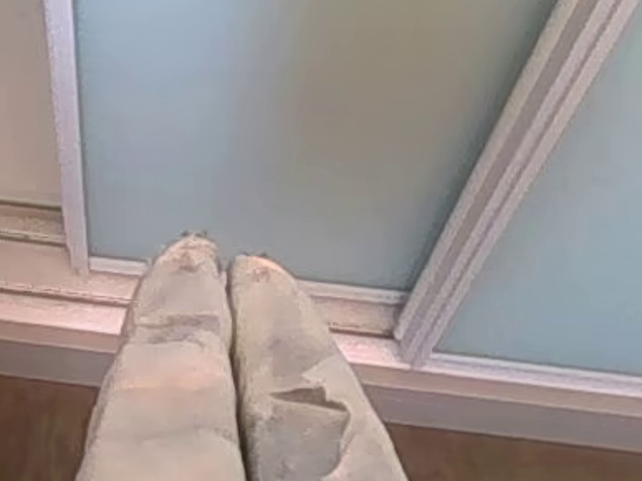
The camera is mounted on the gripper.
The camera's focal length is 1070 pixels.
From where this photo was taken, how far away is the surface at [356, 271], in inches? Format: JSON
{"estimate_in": 27.3}

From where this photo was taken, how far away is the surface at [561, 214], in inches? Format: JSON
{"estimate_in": 22.2}

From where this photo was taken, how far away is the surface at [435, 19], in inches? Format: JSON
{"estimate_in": 19.9}

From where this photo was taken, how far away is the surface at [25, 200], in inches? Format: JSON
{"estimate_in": 28.8}

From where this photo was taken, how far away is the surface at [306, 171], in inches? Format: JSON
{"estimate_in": 23.9}

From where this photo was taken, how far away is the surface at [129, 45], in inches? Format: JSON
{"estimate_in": 20.5}

